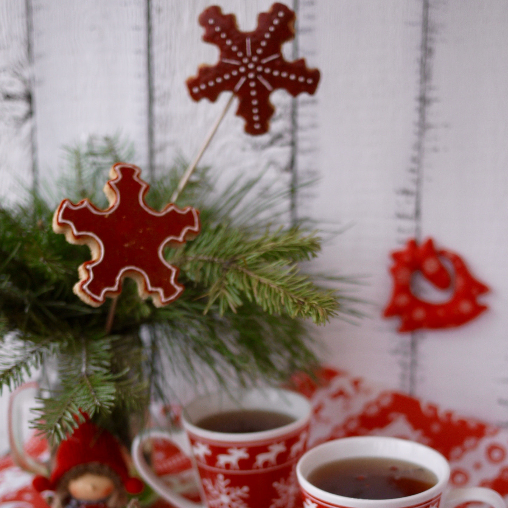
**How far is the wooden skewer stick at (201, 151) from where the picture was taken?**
Approximately 57.2 cm.

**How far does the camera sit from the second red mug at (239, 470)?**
Approximately 58.8 cm.

